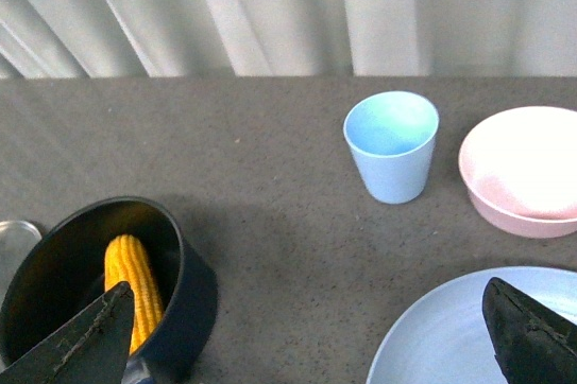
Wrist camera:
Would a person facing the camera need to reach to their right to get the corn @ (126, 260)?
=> Yes
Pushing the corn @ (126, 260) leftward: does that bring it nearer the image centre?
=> No
